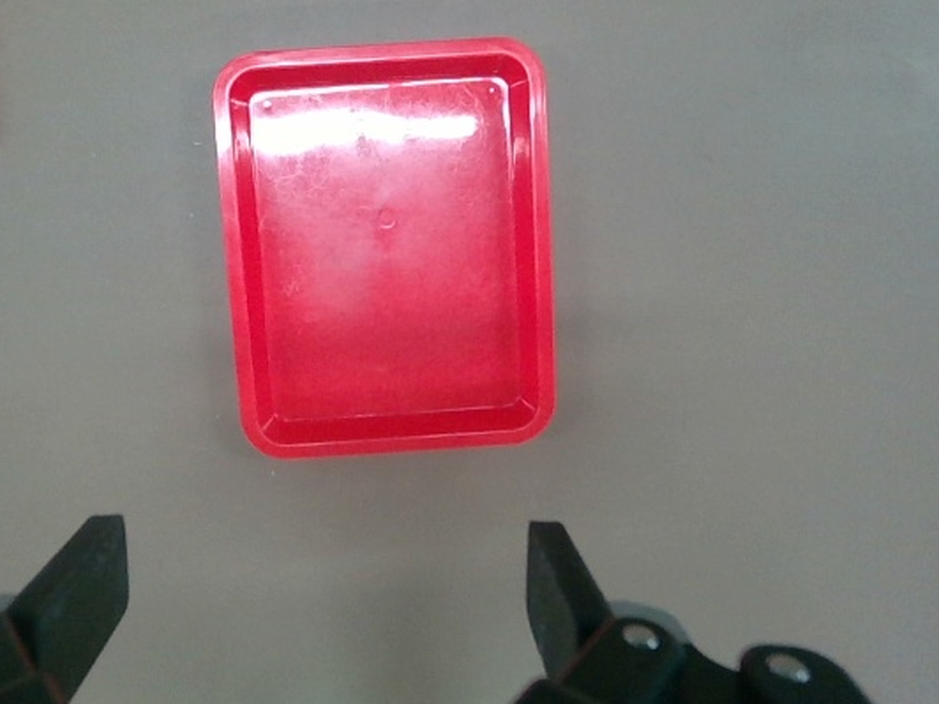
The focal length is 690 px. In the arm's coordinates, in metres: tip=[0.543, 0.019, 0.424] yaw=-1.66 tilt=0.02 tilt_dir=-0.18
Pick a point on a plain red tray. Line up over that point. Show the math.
Plain red tray: pixel (383, 168)
Where the gripper would land: (360, 310)
Error right in the image ~ 0.020 m
Error up in the image ~ 0.120 m
Image right, in the arm's axes = (cos(yaw), sin(yaw)) = (cos(-1.66), sin(-1.66)) = (-0.089, -0.996)
Image up, in the arm's axes = (-sin(yaw), cos(yaw)) = (0.996, -0.089)
Move = error right * image right + error up * image up = 0.020 * (-0.089, -0.996) + 0.120 * (0.996, -0.089) = (0.118, -0.031) m
Target = tip + move = (0.543, 0.019) + (0.118, -0.031) = (0.661, -0.012) m
Distance to move = sqrt(0.118**2 + (-0.031)**2) = 0.122 m
Already lined up (within 0.02 m)? 0.122 >= 0.02, so no
